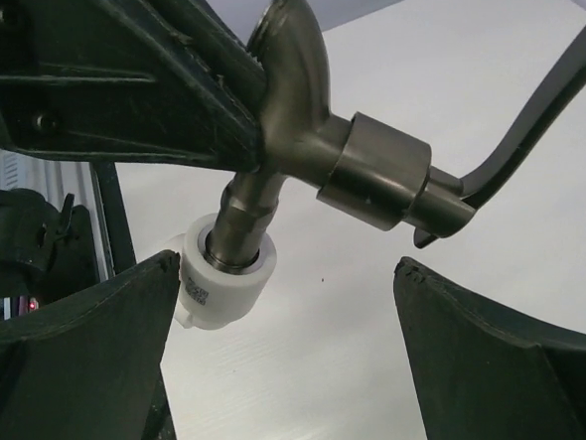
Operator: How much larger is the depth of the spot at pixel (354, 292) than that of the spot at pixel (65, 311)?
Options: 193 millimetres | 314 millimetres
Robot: 314 millimetres
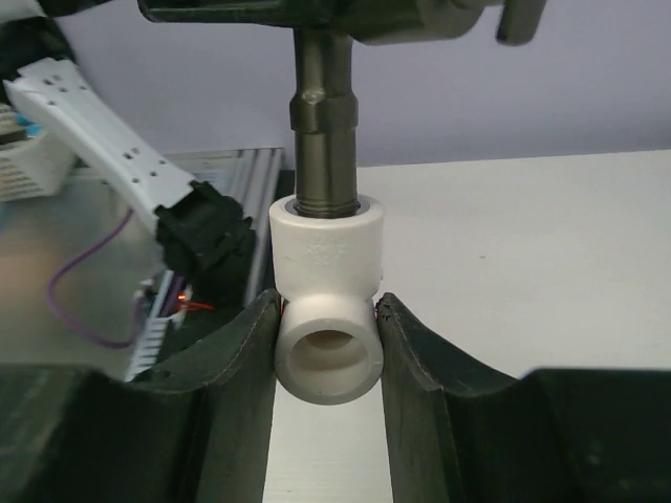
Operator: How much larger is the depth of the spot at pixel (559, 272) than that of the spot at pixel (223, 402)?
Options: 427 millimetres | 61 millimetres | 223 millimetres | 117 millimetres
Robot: 427 millimetres
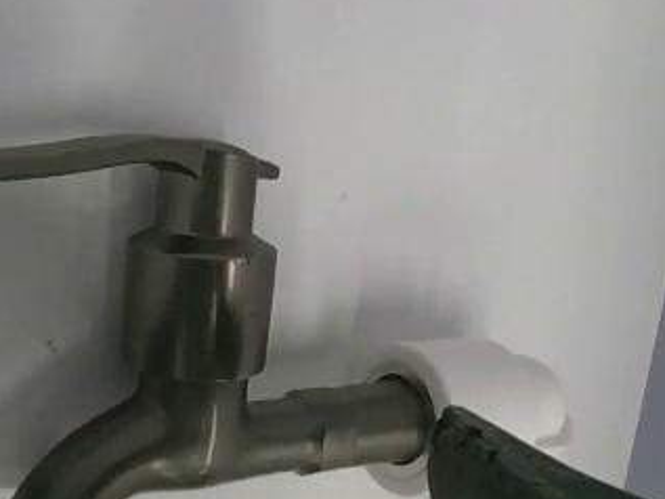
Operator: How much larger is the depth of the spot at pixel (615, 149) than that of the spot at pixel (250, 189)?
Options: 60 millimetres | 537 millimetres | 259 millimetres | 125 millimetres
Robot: 125 millimetres
